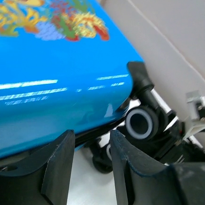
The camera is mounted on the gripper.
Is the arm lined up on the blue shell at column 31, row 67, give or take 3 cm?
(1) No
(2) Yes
1
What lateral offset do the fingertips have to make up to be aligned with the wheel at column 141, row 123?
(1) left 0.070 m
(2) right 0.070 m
2
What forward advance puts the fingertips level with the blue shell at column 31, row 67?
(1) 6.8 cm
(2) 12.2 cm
1
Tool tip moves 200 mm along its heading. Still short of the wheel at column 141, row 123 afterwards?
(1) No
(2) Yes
1
